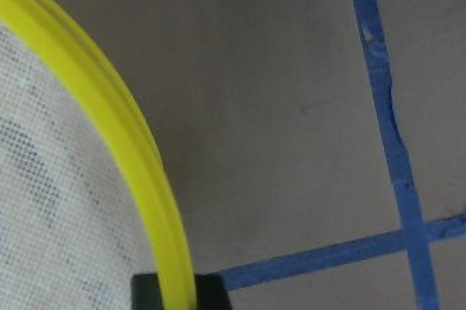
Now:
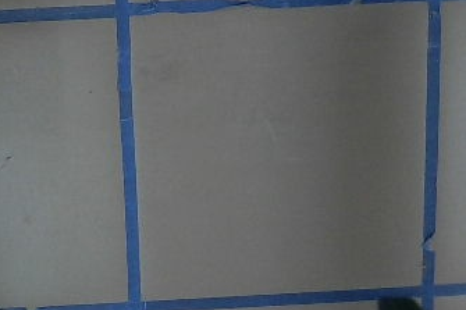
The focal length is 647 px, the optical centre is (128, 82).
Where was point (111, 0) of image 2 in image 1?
[395, 224]
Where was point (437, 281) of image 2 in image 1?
out of view
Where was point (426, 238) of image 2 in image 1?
out of view
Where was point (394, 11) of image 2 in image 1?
out of view
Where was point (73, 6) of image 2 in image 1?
[332, 244]
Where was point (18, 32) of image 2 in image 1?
[249, 302]
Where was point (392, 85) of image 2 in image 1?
out of view
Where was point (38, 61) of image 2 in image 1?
out of view
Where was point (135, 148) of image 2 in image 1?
out of view
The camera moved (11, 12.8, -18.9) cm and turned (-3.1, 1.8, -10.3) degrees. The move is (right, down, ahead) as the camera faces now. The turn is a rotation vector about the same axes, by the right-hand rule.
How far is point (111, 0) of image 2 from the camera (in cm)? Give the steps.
Match in image 1: (395, 224)
Lens distortion: small
With the camera's turn undone = (395, 224) rotated by (3.1, -1.8, 10.3) degrees = (343, 229)
Disparity in x = 343 - 111 = 232 px
Pixels from centre = 343 - 128 = 215 px
Depth = (focal length * move right - pixels from centre * move ahead) / disparity = (647 * 11 - 215 * (-18.9)) / 232 = (7117 - (-4063.5)) / 232 = 11180.5 / 232 = 48.2 cm
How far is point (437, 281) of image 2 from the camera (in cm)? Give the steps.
Match in image 1: out of view, so can't triangulate
Depth ≈ 52.0 cm
